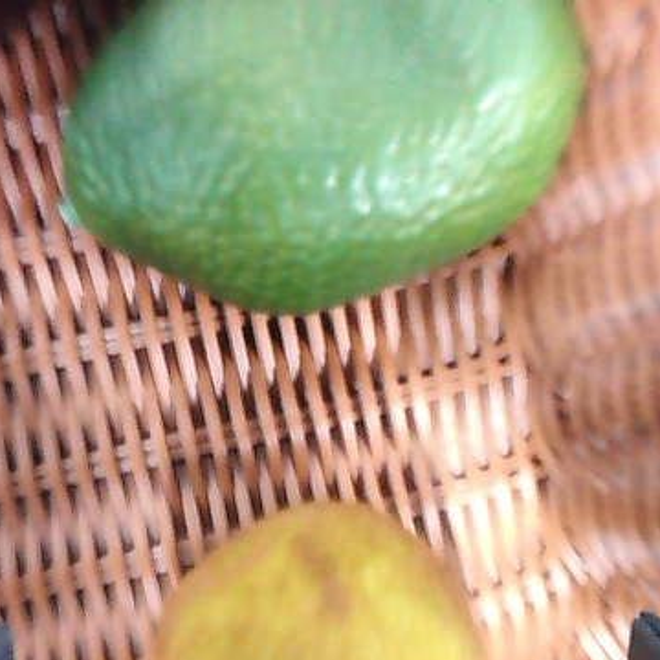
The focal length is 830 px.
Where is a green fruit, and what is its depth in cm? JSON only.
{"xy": [294, 154], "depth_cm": 12.2}
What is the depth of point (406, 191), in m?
0.125
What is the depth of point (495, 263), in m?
0.169
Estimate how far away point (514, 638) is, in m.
0.176
